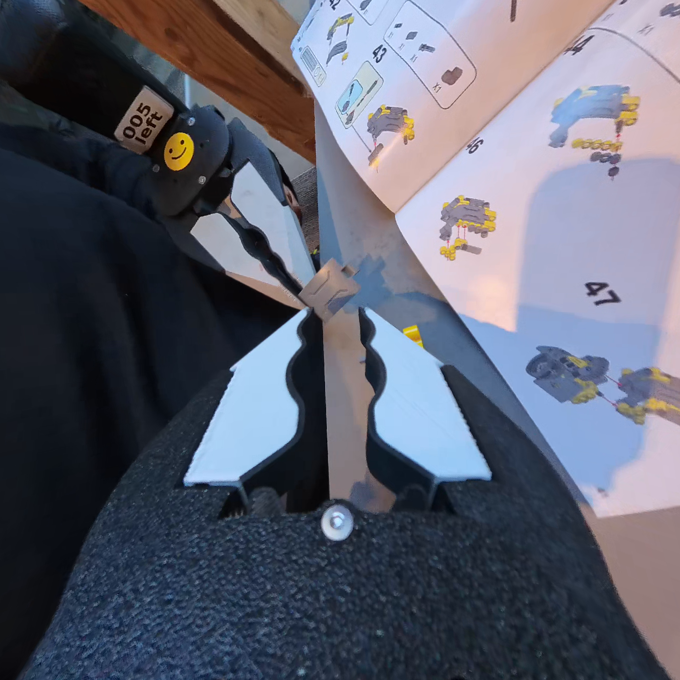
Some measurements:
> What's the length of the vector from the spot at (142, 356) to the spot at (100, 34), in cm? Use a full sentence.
Measured point to point, the spot at (142, 356) and the spot at (100, 34) are 18.6 centimetres apart.
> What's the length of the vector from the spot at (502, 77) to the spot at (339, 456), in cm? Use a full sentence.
Measured point to point, the spot at (502, 77) and the spot at (339, 456) are 23.5 centimetres apart.
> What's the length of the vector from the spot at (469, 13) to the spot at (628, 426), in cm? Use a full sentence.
Measured point to point, the spot at (469, 13) and the spot at (628, 426) are 18.8 centimetres apart.
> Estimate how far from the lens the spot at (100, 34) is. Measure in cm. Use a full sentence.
From the lens, the spot at (100, 34) is about 13.4 centimetres away.
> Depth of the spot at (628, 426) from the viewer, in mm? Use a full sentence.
The distance between the lens and the spot at (628, 426) is 116 millimetres.
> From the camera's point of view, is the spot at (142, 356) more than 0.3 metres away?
no
